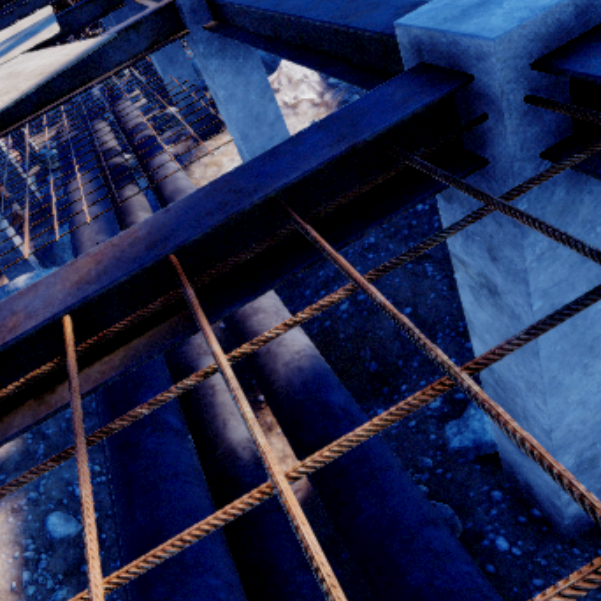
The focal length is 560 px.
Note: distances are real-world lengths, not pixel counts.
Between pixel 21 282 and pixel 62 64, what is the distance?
20.3 feet

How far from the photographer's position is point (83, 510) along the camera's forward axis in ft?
4.42

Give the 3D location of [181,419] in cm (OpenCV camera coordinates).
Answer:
(-99, 97, 456)

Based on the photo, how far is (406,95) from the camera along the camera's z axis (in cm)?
215

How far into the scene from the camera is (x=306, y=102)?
40.6 ft

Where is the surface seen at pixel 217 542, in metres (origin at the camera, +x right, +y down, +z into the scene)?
(-0.55, 1.53, 3.58)

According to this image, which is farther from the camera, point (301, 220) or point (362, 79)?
point (362, 79)

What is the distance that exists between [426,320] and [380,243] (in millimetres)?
1433

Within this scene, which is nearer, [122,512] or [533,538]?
[122,512]

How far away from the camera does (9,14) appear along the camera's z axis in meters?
17.3

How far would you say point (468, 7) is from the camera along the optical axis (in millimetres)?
2168

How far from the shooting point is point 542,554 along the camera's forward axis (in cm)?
406

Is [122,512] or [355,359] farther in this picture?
[355,359]

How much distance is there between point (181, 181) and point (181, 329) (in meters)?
7.33

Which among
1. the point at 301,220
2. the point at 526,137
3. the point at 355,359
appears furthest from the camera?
the point at 355,359

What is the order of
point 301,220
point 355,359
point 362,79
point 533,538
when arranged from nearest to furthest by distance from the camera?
point 301,220 < point 362,79 < point 533,538 < point 355,359

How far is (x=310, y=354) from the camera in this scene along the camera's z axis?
208 inches

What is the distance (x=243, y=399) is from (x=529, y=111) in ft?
4.91

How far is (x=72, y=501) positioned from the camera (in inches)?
289

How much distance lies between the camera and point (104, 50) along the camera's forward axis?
6.01m

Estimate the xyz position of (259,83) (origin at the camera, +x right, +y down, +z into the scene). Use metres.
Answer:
(-0.52, -2.62, 6.66)

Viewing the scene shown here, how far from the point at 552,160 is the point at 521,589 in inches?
118

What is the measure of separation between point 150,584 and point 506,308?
8.29 feet
